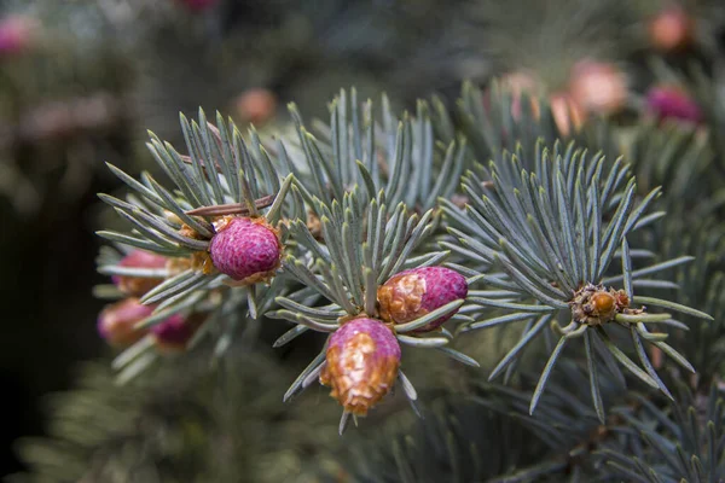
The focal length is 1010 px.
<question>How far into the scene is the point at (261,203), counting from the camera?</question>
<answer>about 17 centimeters</answer>
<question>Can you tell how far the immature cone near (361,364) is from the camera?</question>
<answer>about 15 centimeters</answer>
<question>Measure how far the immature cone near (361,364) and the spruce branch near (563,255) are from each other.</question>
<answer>about 4 centimeters</answer>
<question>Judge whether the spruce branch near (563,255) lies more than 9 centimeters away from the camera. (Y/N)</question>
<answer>Y</answer>
